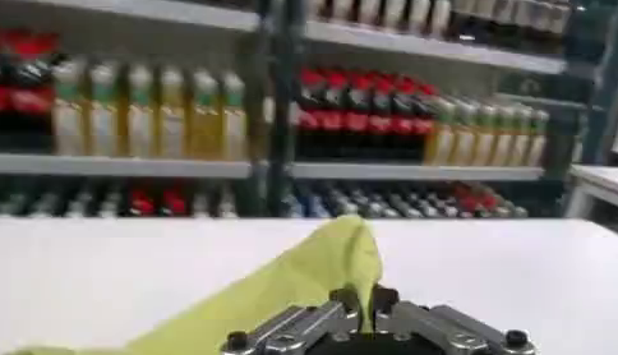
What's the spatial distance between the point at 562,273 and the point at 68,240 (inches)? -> about 24.6 inches
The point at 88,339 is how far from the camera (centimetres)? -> about 34.8 centimetres
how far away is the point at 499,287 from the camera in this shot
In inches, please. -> about 19.5 inches
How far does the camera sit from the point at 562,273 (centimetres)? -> about 54.7 centimetres
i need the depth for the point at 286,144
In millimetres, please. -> about 1021 millimetres
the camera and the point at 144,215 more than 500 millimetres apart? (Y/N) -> Y
